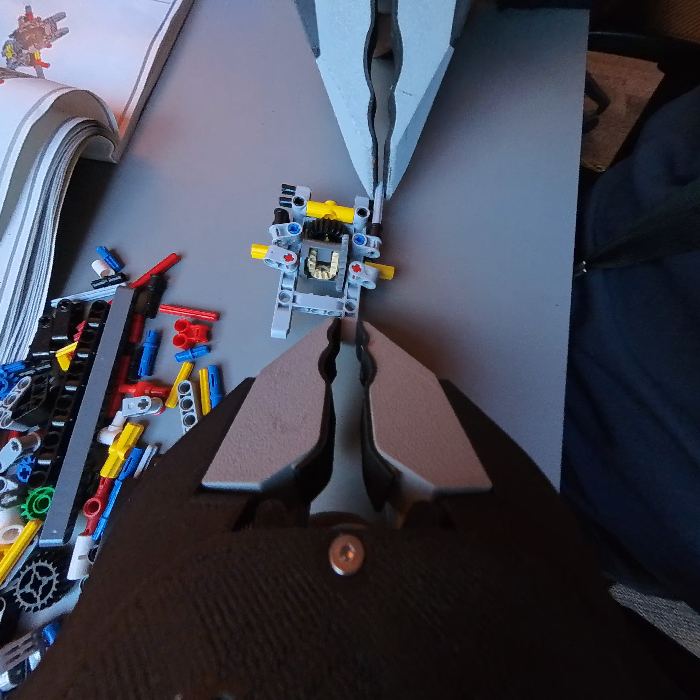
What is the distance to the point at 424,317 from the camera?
16.2 centimetres

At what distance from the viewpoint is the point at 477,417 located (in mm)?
81

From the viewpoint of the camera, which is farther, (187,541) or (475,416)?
(475,416)

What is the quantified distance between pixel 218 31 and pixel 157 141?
0.106m

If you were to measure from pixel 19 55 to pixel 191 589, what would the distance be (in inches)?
13.71

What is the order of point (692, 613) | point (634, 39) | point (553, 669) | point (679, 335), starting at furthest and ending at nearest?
point (692, 613) → point (634, 39) → point (679, 335) → point (553, 669)

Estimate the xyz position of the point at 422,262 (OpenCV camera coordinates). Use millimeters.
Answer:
(42, -51, 170)

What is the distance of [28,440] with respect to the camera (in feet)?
0.428

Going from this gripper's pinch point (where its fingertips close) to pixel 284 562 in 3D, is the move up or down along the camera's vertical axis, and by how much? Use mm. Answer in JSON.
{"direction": "down", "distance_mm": 50}

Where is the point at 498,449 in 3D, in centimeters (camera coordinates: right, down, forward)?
(3.7, 2.5, 7.2)

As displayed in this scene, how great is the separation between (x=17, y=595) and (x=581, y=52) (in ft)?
1.473

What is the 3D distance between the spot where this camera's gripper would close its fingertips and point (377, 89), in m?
0.175

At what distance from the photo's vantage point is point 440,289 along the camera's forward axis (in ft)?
0.546

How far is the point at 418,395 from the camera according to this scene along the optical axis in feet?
0.290

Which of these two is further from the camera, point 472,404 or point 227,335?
point 227,335

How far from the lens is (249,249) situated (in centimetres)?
17.2

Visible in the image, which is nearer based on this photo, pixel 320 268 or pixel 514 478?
pixel 514 478

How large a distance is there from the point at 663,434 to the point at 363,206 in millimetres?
195

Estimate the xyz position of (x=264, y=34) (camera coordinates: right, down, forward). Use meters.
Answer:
(-0.063, -0.232, 0.216)

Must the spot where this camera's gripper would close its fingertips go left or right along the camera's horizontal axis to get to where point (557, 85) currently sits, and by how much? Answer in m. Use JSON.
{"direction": "right", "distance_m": 0.146}

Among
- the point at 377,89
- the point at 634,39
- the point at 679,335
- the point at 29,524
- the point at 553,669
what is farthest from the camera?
the point at 634,39

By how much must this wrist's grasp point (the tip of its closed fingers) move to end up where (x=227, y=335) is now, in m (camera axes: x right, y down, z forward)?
(-0.066, 0.007, 0.006)

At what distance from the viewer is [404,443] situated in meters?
0.074

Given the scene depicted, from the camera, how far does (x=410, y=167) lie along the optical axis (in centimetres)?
18.7

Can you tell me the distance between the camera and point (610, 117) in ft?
3.499

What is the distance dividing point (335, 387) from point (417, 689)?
11.8 cm

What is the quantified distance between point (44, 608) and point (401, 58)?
0.913ft
